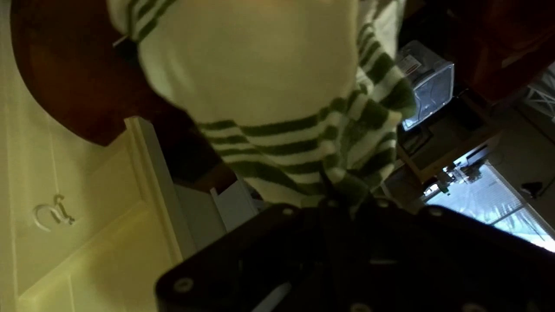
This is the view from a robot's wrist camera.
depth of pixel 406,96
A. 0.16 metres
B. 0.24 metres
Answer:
A
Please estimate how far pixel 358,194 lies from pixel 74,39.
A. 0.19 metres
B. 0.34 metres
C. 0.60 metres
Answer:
B
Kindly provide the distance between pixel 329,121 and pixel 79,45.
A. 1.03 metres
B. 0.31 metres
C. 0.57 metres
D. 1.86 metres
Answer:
B
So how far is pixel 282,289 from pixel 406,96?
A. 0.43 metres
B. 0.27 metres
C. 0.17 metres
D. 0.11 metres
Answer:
D
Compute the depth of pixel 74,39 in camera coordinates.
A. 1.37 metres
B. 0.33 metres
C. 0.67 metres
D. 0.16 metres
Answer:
B
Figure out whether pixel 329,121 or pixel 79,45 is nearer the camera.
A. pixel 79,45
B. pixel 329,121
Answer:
B
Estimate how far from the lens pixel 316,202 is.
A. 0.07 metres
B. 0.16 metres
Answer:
B
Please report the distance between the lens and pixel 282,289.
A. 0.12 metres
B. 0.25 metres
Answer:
A
